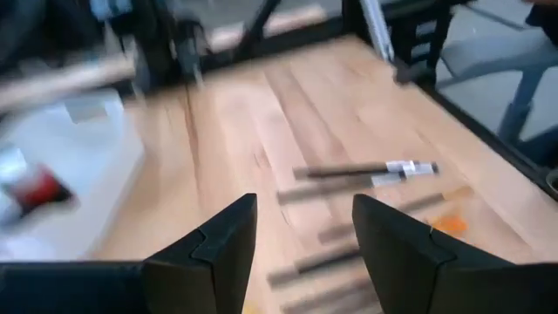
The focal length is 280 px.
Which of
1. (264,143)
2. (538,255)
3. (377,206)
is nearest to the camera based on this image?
(377,206)

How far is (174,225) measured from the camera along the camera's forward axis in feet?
1.016

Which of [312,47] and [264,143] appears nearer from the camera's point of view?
[264,143]

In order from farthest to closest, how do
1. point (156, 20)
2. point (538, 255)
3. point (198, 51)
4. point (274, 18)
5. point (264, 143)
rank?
point (274, 18), point (198, 51), point (156, 20), point (264, 143), point (538, 255)

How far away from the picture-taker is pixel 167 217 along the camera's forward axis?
0.319m

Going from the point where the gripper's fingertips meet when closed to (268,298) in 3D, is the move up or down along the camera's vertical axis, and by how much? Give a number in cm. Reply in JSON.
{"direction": "down", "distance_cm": 10.2}

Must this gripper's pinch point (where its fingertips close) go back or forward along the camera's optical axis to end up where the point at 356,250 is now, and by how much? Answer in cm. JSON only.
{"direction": "forward", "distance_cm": 15.1}

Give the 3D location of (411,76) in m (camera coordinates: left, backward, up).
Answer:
(-0.194, -0.416, 0.123)

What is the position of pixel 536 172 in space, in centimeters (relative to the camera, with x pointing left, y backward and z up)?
(-26.1, -28.6, -1.3)

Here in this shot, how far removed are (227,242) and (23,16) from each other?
0.270m

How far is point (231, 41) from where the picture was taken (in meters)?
0.590

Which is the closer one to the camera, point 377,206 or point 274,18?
point 377,206

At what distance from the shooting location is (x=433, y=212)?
0.275 m

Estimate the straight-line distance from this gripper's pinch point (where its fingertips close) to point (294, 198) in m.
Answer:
0.203

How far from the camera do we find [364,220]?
0.310 ft

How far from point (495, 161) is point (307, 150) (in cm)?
20.8

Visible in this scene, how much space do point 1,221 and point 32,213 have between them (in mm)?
22

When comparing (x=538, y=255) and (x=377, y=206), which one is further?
(x=538, y=255)

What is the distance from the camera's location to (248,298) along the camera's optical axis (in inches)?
9.68

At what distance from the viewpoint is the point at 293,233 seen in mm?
283

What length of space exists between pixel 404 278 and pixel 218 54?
527mm

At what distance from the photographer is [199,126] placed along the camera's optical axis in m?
0.424

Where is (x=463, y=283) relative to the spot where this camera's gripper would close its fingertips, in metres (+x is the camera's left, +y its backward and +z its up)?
(-0.023, 0.058, -0.004)

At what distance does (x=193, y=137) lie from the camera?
40.8 cm

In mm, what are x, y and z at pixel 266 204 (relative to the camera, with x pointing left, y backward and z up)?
(16, -311, -49)

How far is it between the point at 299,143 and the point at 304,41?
26.1 centimetres

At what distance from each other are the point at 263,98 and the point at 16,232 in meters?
0.337
